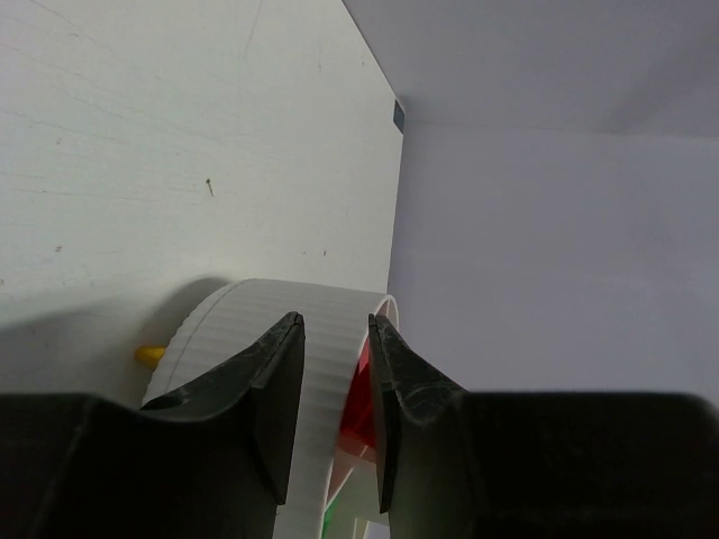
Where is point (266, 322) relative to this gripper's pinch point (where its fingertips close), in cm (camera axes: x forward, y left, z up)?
(3.3, 2.9, -0.3)

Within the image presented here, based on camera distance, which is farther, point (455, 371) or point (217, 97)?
point (455, 371)

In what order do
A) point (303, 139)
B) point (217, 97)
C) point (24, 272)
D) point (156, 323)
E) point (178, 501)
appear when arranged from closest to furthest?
point (178, 501), point (24, 272), point (156, 323), point (217, 97), point (303, 139)

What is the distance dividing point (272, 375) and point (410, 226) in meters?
0.77

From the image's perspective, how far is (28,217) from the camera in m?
0.13

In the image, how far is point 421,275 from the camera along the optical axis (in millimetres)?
848

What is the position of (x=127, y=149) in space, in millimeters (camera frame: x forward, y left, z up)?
(168, 86, 47)

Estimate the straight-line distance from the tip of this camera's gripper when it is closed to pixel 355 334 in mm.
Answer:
25

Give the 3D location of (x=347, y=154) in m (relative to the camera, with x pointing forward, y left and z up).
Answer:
(0.450, 0.003, 0.122)

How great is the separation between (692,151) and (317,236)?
694 millimetres

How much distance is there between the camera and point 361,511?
0.692 ft

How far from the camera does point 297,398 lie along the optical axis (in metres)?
0.13

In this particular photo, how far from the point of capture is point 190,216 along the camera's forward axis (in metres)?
0.21

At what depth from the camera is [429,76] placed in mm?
557

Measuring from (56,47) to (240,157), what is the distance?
11.7cm

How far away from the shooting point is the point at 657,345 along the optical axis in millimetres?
760

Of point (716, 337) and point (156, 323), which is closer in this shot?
point (156, 323)

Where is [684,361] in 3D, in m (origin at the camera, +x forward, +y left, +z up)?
(0.752, -0.576, -0.150)

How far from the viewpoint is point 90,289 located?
159 mm

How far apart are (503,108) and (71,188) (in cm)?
65.3

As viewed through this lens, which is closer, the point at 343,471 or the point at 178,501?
the point at 178,501

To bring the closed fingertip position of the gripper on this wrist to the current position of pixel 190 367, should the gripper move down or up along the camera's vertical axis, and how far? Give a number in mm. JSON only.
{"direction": "down", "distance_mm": 20}

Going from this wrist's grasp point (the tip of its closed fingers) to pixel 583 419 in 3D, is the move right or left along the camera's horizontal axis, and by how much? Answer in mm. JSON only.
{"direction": "right", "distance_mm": 23}

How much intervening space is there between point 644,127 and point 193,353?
78.4 cm

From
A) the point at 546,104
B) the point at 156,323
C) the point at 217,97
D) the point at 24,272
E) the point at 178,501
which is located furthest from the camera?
the point at 546,104

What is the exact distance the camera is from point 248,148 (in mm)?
255

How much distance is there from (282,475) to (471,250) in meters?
0.76
